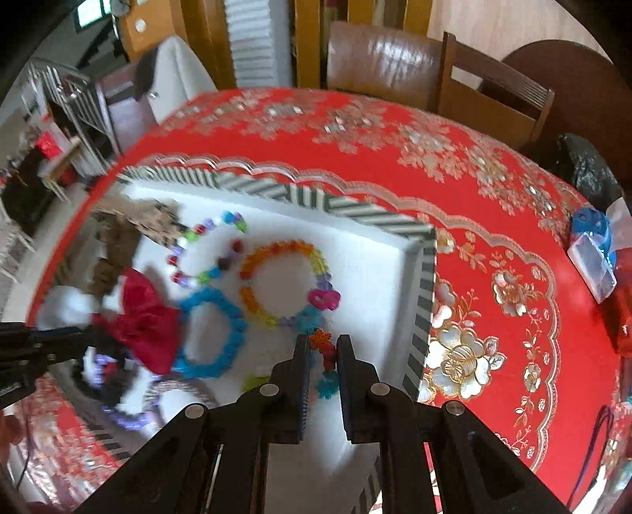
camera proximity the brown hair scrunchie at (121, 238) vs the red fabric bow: the red fabric bow
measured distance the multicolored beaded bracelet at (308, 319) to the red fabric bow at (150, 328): 4.3 inches
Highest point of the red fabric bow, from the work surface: 1.1 inches
